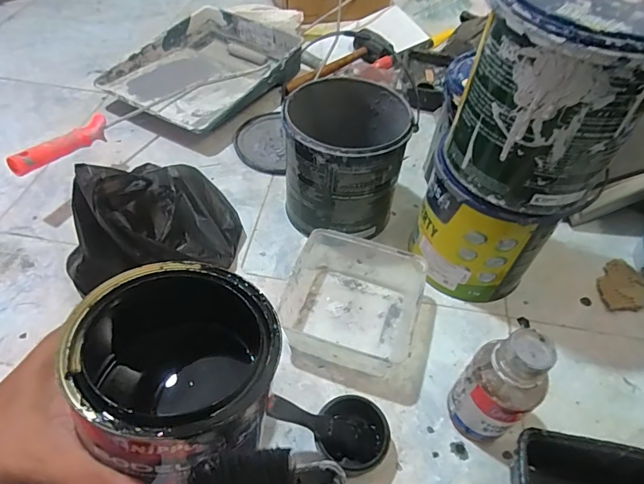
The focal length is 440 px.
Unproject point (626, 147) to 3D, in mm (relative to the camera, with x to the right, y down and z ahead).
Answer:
(463, -143, 670)

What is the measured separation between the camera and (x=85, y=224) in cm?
52.3

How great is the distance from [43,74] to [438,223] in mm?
916

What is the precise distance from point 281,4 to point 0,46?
0.673m

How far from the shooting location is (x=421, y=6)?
45.58 inches

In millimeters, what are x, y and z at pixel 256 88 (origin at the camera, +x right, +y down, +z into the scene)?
(-127, -296, 852)

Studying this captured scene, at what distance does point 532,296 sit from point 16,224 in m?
0.792

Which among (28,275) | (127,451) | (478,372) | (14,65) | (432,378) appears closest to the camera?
(127,451)

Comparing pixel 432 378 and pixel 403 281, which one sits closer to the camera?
pixel 432 378

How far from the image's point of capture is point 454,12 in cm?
116.8

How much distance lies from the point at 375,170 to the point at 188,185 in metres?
0.278

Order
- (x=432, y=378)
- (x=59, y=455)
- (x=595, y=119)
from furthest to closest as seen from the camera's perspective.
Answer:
(x=432, y=378) → (x=595, y=119) → (x=59, y=455)

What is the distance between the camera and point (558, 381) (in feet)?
1.871

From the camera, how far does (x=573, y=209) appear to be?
495mm

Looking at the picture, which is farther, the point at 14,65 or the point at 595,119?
the point at 14,65

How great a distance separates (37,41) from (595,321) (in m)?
1.298

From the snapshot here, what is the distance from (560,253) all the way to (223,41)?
860 mm

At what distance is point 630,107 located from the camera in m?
0.388

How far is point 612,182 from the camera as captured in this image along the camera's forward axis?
686 millimetres

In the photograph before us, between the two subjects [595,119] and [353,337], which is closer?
[595,119]

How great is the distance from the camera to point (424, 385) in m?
0.557

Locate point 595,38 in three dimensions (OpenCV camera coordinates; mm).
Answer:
(213, -158, 342)

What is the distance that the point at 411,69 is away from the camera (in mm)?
1003
